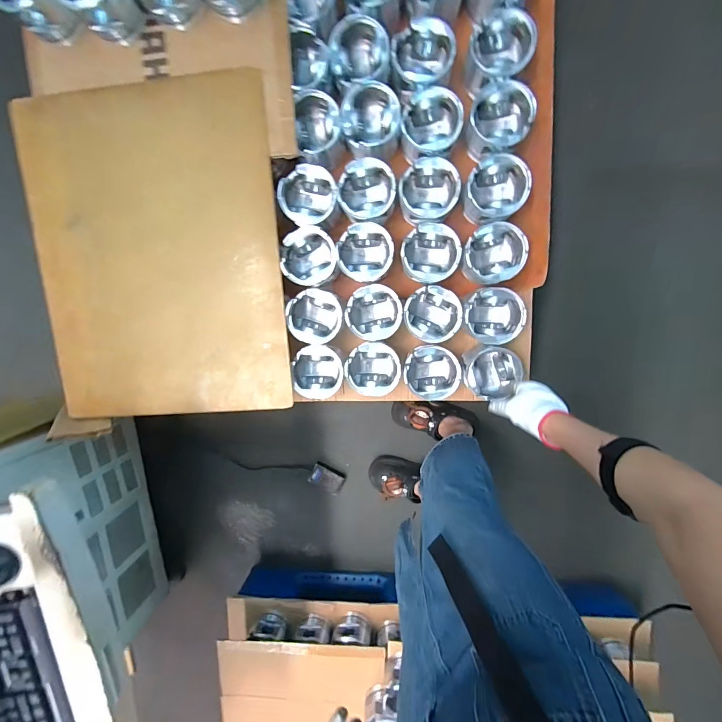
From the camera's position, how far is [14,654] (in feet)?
1.888

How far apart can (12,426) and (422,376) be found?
45.66 inches

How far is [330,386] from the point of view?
2.613ft

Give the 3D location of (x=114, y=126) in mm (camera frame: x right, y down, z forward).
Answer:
(-492, -468, 747)

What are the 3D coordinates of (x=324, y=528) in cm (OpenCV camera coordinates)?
(-12.5, 56.9, 127.3)

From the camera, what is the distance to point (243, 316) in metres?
0.793

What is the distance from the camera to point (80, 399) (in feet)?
2.683

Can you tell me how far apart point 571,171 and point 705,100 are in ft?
1.526

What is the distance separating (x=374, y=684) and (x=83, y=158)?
1.436 metres

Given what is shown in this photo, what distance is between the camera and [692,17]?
1.241 meters

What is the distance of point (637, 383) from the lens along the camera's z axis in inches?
63.61

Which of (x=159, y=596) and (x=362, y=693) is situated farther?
(x=159, y=596)

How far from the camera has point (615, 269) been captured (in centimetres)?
166.3

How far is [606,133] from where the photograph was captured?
1563 millimetres

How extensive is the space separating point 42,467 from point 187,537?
1.765ft

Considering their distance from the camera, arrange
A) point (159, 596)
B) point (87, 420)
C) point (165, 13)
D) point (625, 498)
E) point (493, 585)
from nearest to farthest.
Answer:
point (625, 498) < point (493, 585) < point (165, 13) < point (87, 420) < point (159, 596)

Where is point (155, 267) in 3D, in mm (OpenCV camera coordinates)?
(-446, -203, 811)

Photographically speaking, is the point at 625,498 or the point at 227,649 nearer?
the point at 625,498

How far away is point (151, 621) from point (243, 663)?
732 mm

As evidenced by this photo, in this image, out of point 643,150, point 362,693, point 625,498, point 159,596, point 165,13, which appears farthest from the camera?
point 643,150

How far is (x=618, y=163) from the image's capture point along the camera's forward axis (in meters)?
1.570

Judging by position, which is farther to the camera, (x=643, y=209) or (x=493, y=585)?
(x=643, y=209)

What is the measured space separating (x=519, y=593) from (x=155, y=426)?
44.75 inches
